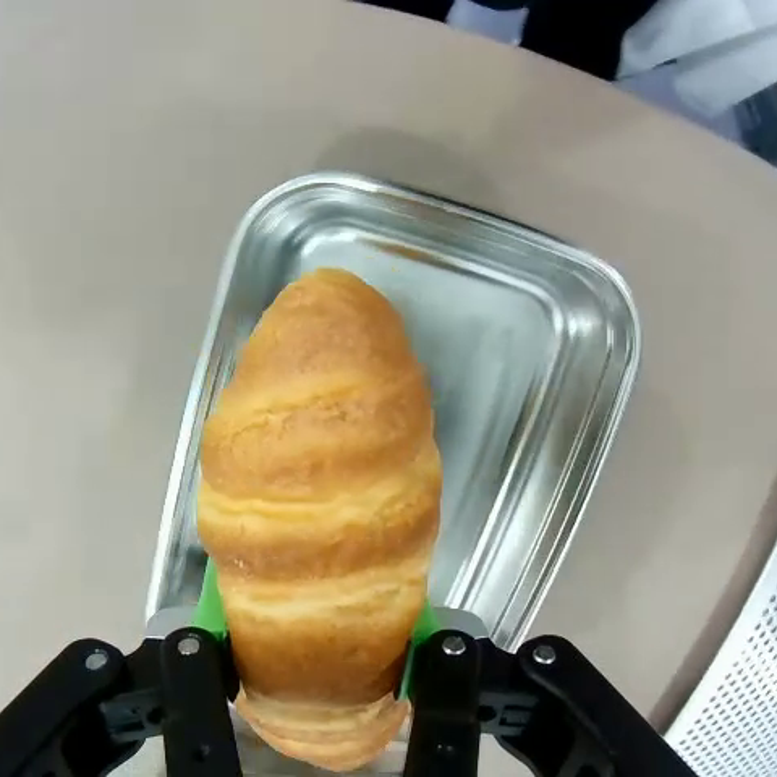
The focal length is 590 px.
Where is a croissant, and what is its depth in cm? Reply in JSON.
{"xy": [318, 488], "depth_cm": 9.8}
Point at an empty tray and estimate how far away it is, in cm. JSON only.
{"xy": [533, 381], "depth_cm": 21.0}
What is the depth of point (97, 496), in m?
0.251
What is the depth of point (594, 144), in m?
0.191
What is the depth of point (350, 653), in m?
0.101
